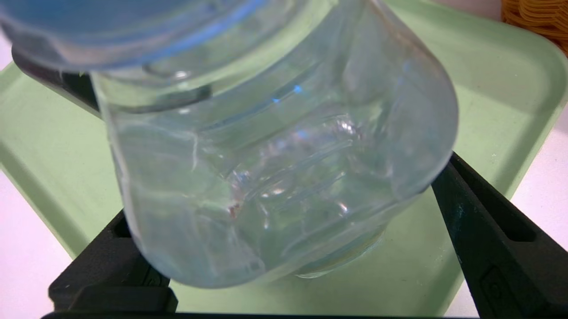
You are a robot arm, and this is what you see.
| depth of point (x=339, y=252) | 156mm |
| depth of point (x=454, y=19) | 186mm |
| depth of point (x=335, y=288) | 152mm |
| depth of point (x=96, y=161) | 215mm |
| depth of point (x=472, y=137) | 163mm |
| depth of point (x=17, y=119) | 249mm |
| point (x=555, y=19) distance from lens | 152mm |
